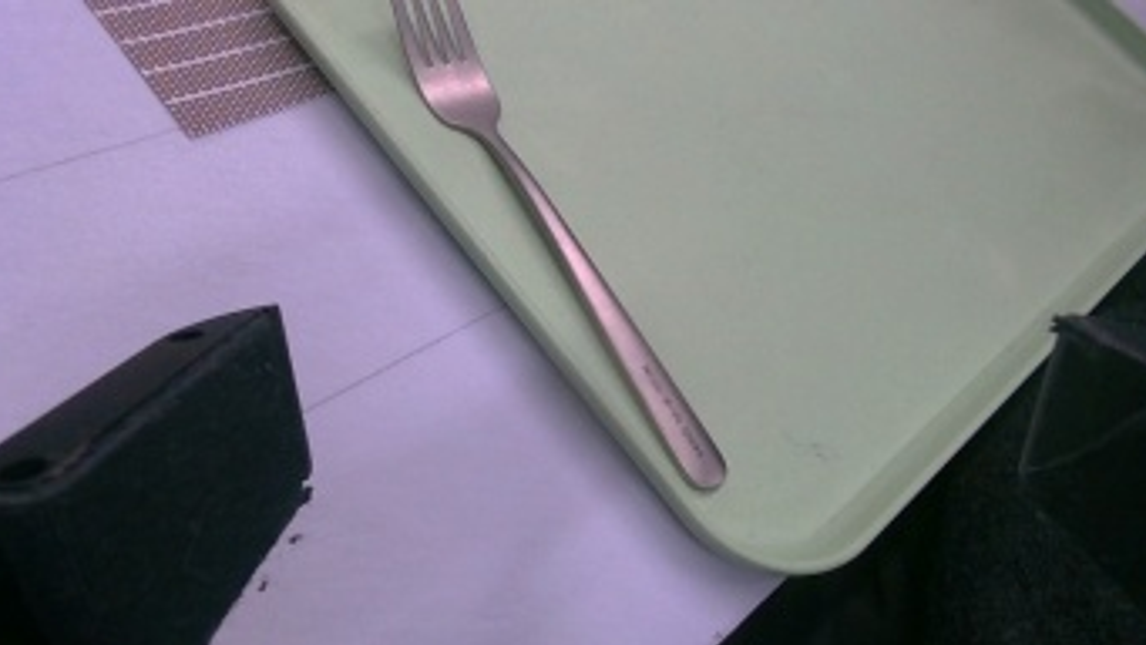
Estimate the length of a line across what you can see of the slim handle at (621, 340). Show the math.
Physical span ≈ 12.9 cm
Endpoints: (486, 131), (715, 484)
Apparent span = sqrt((715 - 486)^2 + (484 - 131)^2) = 421 px
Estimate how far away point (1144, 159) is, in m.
0.34
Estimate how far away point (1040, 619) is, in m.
0.23
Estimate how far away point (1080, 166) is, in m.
0.32
